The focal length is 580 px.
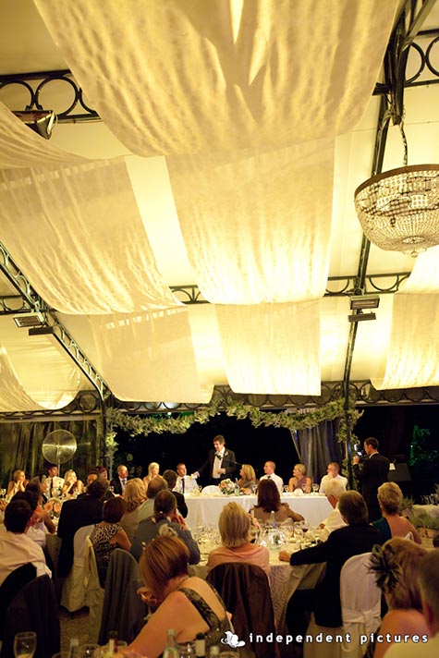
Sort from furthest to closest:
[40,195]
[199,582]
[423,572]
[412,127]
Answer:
[412,127] > [40,195] > [199,582] > [423,572]

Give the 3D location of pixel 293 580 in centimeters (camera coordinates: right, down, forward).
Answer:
(55, 188, 432)

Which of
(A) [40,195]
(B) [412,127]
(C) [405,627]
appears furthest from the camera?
(B) [412,127]

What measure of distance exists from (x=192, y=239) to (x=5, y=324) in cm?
590

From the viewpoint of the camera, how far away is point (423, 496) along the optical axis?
9.19 metres

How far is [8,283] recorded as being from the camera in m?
8.59

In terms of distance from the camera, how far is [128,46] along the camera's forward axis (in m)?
2.51

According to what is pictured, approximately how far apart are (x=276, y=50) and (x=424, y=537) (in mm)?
5889

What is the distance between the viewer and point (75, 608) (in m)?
5.79

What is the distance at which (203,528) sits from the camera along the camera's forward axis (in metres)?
5.65

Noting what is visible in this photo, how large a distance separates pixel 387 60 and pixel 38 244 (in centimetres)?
317

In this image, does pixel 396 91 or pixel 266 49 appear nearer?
pixel 266 49

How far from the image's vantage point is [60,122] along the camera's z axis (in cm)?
451

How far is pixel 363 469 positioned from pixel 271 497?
2053 mm

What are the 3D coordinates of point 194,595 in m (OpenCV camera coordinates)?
(-0.10, 1.09, 2.37)

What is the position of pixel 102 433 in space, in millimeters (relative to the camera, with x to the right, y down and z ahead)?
(-2274, 2032, 11219)

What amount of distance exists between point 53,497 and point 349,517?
6.03 metres

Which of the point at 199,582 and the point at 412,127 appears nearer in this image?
the point at 199,582

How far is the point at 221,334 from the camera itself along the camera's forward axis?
7.38 m

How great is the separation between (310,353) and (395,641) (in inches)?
216

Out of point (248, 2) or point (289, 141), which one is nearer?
point (248, 2)

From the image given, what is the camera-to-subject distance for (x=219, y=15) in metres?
2.36

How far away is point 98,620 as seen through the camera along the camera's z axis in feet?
14.8
